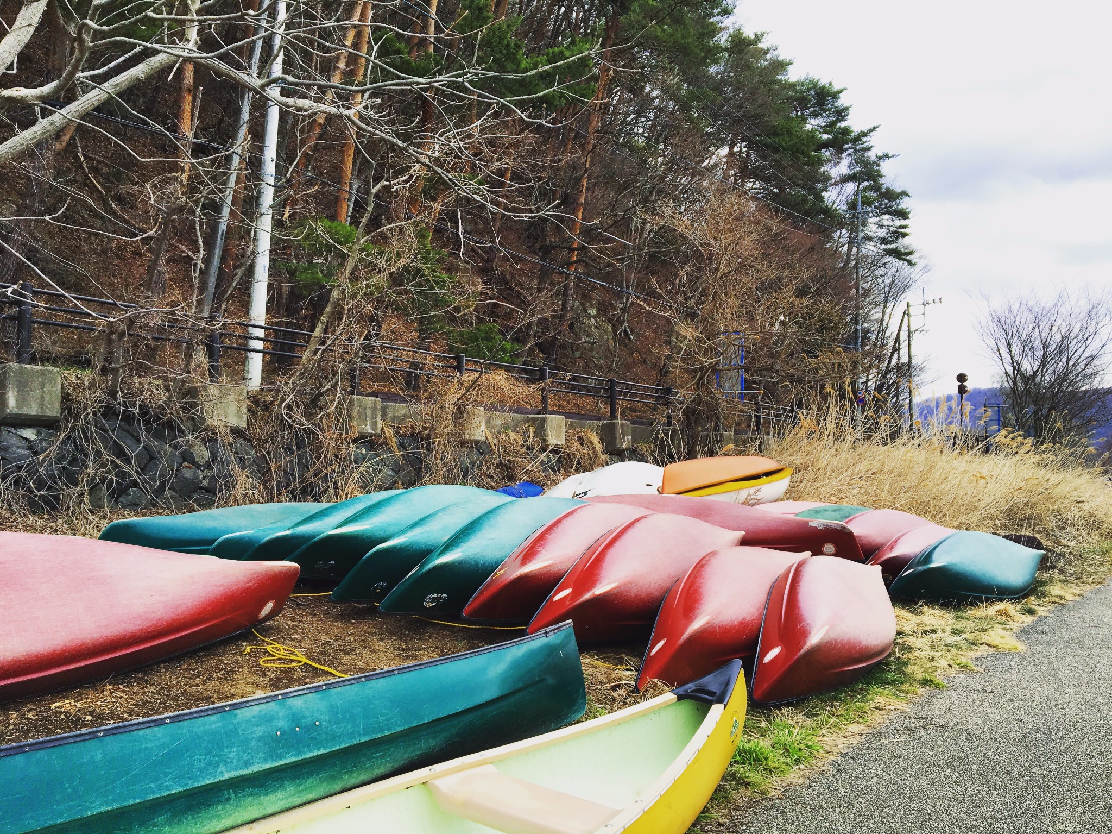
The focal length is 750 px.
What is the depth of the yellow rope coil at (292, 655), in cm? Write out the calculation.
Opposite edges: (252, 630), (349, 676)
Actual size ≈ 39.4 cm
Apparent size = √((349 - 252)² + (676 - 630)²) = 107 px
Distance = focal length × actual size / apparent size = 750 × 39.4 / 107 = 276.2 cm
